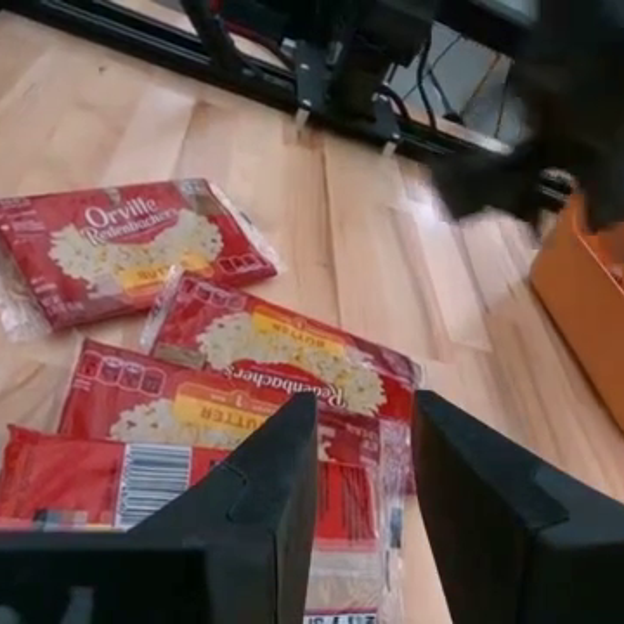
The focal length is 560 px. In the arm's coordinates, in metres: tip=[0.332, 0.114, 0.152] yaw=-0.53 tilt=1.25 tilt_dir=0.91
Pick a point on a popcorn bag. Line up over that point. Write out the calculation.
Popcorn bag: pixel (80, 250)
Where the gripper would land: below the picture
Error right in the picture ≈ -0.105 m
Error up in the picture ≈ 0.206 m
Picture right, in the arm's axes = (cos(yaw), sin(yaw)) = (cos(-0.53), sin(-0.53)) = (0.863, -0.506)
Picture up, in the arm's axes = (-sin(yaw), cos(yaw)) = (0.506, 0.863)
Move = error right × picture right + error up × picture up = -0.105 × (0.863, -0.506) + 0.206 × (0.506, 0.863) = (0.014, 0.231) m
Target = tip + move = (0.332, 0.114) + (0.014, 0.231) = (0.346, 0.345) m
Length of the move = √(0.014² + 0.231²) = 0.231 m
Already lined up (within 0.02 m)? 0.231 ≥ 0.02, so no
